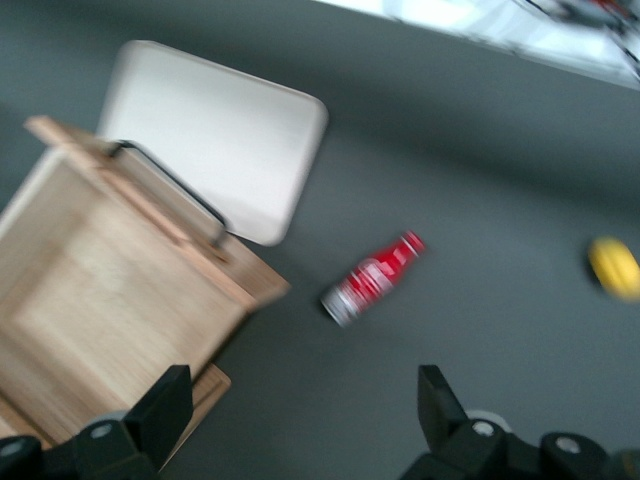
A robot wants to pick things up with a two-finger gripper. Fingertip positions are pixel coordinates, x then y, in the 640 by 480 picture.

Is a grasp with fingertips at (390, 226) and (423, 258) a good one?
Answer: No

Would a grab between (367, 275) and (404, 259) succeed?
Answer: No

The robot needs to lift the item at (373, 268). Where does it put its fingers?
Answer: [[360, 258], [388, 292]]

